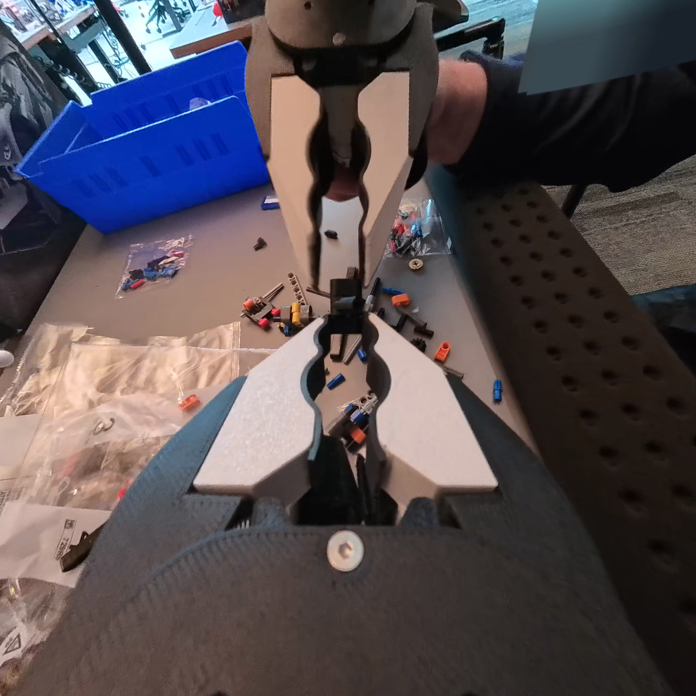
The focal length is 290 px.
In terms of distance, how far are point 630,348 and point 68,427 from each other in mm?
412

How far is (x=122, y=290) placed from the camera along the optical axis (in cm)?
35.5

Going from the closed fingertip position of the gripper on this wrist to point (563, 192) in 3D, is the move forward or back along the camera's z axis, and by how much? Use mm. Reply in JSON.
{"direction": "forward", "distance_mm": 1117}

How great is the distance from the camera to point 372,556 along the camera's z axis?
4.9 centimetres

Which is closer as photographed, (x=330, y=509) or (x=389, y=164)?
(x=389, y=164)

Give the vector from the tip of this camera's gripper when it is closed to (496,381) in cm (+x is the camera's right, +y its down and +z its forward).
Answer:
(10.6, 4.0, 5.8)

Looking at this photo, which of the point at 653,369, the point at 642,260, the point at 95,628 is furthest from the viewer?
the point at 642,260

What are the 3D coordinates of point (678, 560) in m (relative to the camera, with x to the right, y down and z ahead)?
(0.153, 0.098, 0.135)

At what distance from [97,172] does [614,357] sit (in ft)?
1.806

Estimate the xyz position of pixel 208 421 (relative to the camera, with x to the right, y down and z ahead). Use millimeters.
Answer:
(-37, 20, 78)

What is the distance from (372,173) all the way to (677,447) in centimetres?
21.5

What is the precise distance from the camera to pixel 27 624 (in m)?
0.160

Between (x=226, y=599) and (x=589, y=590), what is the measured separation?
0.058 m

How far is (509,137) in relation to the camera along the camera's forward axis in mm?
247

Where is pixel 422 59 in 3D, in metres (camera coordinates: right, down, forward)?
(0.035, -0.138, 0.139)

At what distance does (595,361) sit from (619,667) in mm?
192

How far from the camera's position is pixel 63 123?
0.423m

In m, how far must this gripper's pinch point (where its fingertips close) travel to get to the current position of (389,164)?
0.076

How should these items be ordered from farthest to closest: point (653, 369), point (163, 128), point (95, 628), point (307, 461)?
point (163, 128) > point (653, 369) > point (307, 461) > point (95, 628)

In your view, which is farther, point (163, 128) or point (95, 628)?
point (163, 128)

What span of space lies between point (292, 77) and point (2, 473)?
0.347 meters

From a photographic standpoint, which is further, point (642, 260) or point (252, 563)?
point (642, 260)

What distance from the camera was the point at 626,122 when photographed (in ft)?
0.793

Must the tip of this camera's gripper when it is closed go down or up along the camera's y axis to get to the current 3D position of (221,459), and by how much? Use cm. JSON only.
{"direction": "down", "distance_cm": 4.2}

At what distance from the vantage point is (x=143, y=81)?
17.36 inches

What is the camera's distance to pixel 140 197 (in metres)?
0.393

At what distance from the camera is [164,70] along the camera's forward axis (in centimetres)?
43.5
